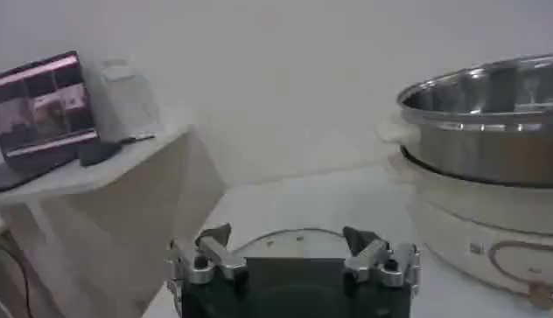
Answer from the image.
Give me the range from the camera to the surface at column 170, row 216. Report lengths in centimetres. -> Its depth is about 93.8 centimetres.
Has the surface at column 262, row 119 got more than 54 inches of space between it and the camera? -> no
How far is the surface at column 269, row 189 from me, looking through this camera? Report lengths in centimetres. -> Roughly 77.0 centimetres.
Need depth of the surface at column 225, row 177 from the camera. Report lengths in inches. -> That's 33.5 inches.
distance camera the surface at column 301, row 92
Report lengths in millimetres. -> 726 millimetres.
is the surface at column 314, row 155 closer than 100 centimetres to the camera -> yes
